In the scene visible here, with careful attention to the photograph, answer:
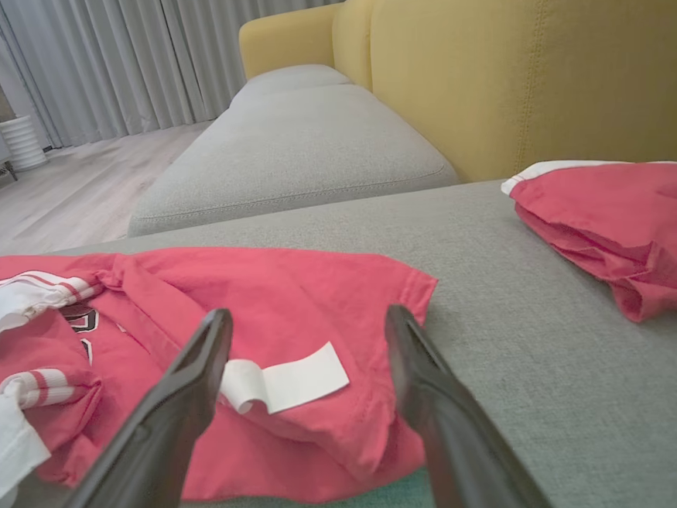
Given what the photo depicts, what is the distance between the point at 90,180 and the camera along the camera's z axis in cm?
214.2

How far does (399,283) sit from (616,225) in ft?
0.450

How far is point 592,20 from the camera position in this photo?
0.481 meters

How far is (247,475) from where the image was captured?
14.5 centimetres

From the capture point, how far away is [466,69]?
0.649 metres

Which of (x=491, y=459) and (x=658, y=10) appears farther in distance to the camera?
(x=658, y=10)

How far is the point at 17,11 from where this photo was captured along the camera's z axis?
114.04 inches

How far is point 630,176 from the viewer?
27.9cm

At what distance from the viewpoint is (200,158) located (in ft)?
2.386

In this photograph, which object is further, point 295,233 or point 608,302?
point 295,233

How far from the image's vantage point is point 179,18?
307.6 cm

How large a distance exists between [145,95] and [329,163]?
3.388 meters

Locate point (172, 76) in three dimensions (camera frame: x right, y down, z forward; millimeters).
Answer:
(-1407, -1509, 3244)

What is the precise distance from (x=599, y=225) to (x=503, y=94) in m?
0.378

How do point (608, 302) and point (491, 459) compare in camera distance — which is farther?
point (608, 302)

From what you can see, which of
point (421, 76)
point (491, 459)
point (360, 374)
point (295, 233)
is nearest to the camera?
point (491, 459)

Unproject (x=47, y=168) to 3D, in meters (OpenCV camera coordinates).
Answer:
(-2.161, -0.645, 2.684)

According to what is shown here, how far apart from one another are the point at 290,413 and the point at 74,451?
0.107m

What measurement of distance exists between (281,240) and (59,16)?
3.902 meters

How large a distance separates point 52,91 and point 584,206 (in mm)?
4168

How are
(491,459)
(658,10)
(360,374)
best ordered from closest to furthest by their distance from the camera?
1. (491,459)
2. (360,374)
3. (658,10)

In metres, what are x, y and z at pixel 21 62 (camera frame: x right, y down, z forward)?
(-2.674, -1.633, 3.054)

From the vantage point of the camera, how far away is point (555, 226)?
282 millimetres
